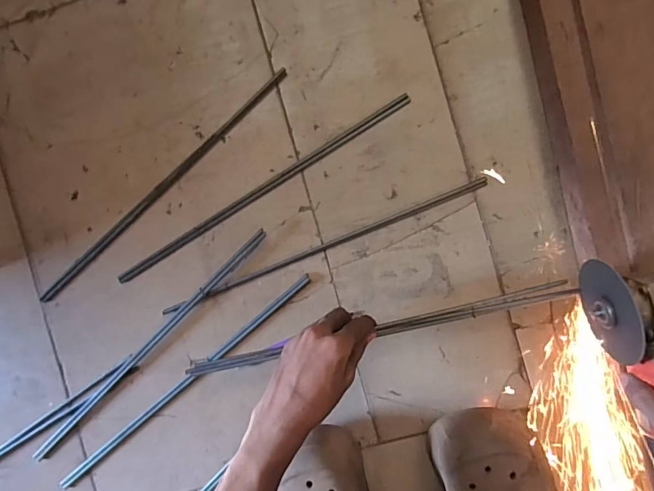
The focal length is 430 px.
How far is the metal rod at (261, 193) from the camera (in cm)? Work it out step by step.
Opposite edges: (119, 282), (408, 96)
Physical size: about 39.7 cm
Size in pixels = sqrt((408 - 119)^2 + (282 - 96)^2) = 344 px
Depth = focal length * physical size / size in pixels = 430 * 39.7 / 344 = 49.6 cm
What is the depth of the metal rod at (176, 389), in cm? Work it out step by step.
Opposite edges: (61, 487), (311, 276)
Physical size: about 38.4 cm
Size in pixels = sqrt((311 - 61)^2 + (487 - 276)^2) = 327 px
Depth = focal length * physical size / size in pixels = 430 * 38.4 / 327 = 50.5 cm
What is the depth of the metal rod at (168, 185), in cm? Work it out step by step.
Opposite edges: (42, 301), (286, 69)
Physical size: about 39.2 cm
Size in pixels = sqrt((286 - 42)^2 + (301 - 69)^2) = 337 px
Depth = focal length * physical size / size in pixels = 430 * 39.2 / 337 = 50.0 cm
